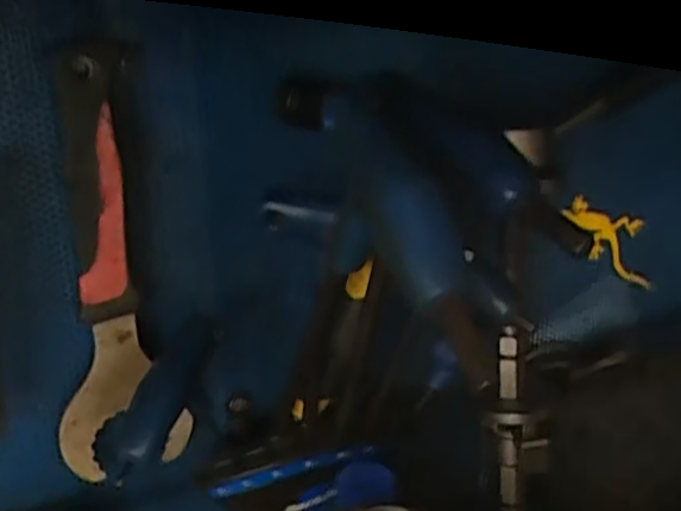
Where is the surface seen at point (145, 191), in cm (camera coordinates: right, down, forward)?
(-11.1, -3.6, 45.6)

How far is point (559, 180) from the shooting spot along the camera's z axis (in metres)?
0.532

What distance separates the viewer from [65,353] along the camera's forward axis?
17.57 inches

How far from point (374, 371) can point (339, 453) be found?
0.056m

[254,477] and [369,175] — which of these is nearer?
[369,175]

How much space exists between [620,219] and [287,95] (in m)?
0.326

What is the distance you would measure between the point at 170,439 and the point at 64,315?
10.3 centimetres

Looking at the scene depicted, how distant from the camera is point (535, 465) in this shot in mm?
544

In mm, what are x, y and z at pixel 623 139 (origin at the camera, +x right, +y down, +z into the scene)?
(186, -76, 533)

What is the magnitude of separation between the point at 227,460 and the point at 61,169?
0.199 m

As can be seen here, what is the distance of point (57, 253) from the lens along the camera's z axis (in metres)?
0.430

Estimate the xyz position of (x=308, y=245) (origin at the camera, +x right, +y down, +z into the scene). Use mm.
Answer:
(-16, -5, 395)

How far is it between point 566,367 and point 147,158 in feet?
1.173

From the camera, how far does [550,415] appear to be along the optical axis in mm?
544

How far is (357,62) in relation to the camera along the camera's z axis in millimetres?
317

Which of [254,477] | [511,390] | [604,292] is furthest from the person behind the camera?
[604,292]

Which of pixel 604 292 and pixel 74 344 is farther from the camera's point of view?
pixel 604 292

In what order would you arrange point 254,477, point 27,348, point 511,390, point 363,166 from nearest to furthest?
point 363,166
point 27,348
point 254,477
point 511,390

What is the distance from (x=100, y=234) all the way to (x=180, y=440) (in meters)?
0.138

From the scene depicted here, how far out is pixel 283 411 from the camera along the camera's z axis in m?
0.532

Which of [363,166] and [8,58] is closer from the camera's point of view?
[363,166]

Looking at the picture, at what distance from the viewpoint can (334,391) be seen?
0.523 metres

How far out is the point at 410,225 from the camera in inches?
14.04
